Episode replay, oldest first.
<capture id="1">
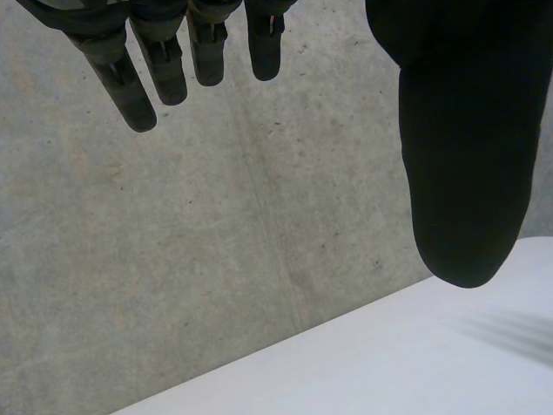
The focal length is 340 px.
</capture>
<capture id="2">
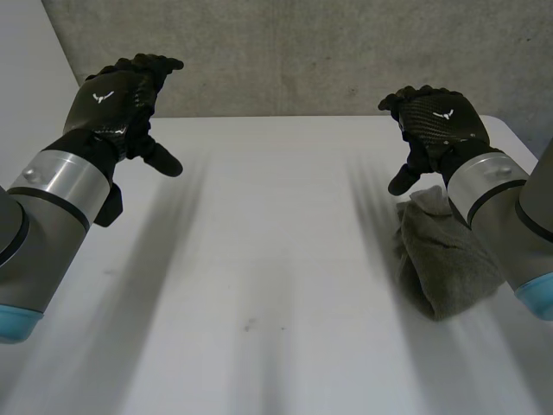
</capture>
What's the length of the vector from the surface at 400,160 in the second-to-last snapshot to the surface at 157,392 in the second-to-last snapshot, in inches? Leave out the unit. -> 27.4
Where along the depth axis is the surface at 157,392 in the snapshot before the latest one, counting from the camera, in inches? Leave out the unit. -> 24.2
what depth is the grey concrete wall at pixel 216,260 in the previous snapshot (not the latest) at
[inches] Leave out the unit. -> 25.9
